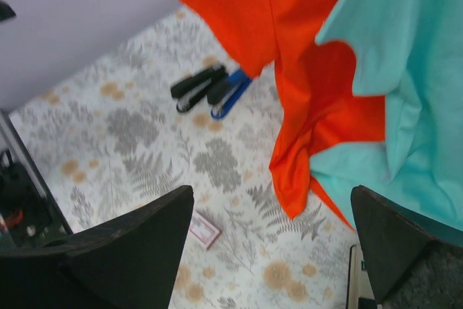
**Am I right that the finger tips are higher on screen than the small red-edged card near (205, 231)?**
Yes.

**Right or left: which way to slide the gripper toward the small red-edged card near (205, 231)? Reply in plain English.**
With respect to the fingers, the small red-edged card near (205, 231) is located on the left.

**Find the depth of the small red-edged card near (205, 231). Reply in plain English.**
Relative to the camera, the small red-edged card near (205, 231) sits at a depth of 504 mm.

